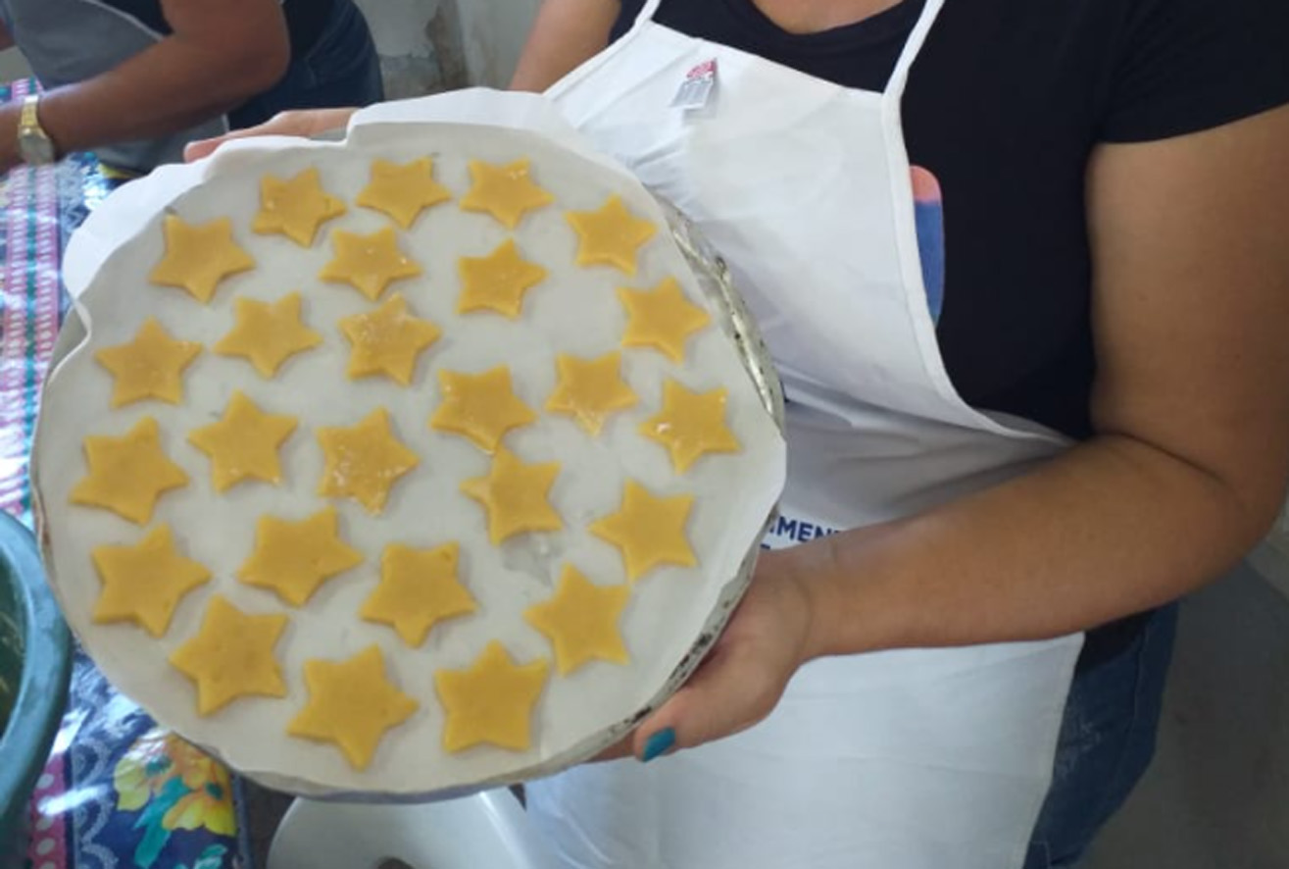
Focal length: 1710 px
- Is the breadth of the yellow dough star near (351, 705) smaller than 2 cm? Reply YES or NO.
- NO.
